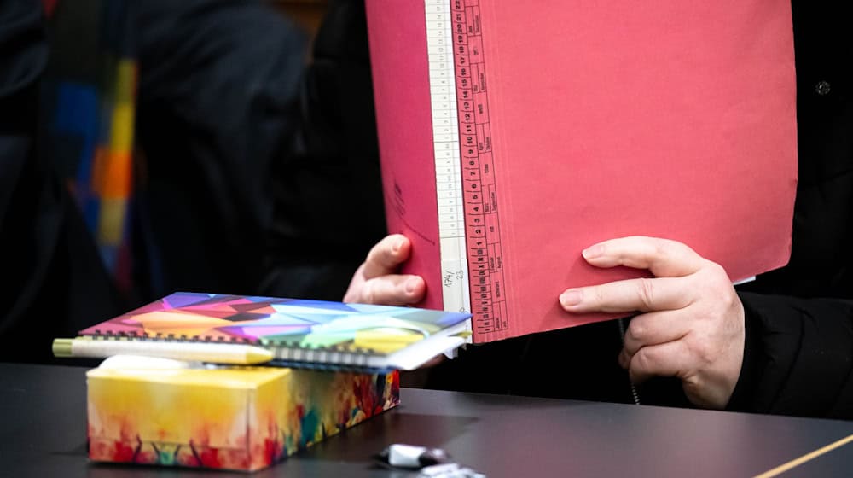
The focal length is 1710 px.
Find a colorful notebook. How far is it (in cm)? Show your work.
Position in the image: (275, 334)
Edge pixels: (57, 341), (467, 334)
Apparent span = √((467 − 57)² + (341 − 334)²) = 410 px
True span ≈ 23.6 cm
Distance from the camera = focal length × true span ÷ apparent span = 1710 × 23.6 ÷ 410 = 98.4 cm
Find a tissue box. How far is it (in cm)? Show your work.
Position in the image: (224, 413)
Edge pixels: (89, 423), (398, 400)
Apparent span = √((398 − 89)² + (423 − 400)²) = 310 px
True span ≈ 17.0 cm
Distance from the camera = focal length × true span ÷ apparent span = 1710 × 17.0 ÷ 310 = 93.8 cm
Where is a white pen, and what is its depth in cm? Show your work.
Position in the image: (162, 349)
Edge pixels: (53, 346), (273, 356)
Apparent span = √((273 − 53)² + (356 − 346)²) = 220 px
True span ≈ 12.5 cm
Distance from the camera = focal length × true span ÷ apparent span = 1710 × 12.5 ÷ 220 = 97.2 cm
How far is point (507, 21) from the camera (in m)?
1.160
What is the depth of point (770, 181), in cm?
121.3
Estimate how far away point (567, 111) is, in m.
1.164
